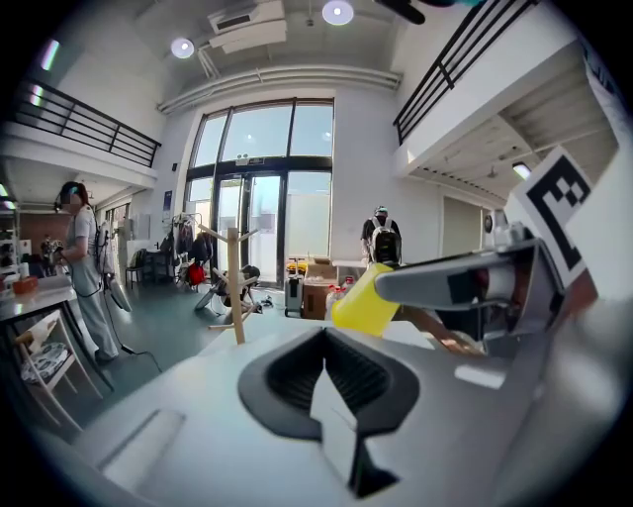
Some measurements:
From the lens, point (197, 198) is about 273 cm away.
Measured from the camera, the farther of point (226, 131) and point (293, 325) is point (226, 131).
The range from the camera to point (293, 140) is 265 cm.
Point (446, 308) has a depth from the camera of 9 cm.
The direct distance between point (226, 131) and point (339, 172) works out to 292 cm.
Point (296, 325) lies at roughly 52 cm from the camera.
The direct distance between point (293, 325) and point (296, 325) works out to 1 cm.
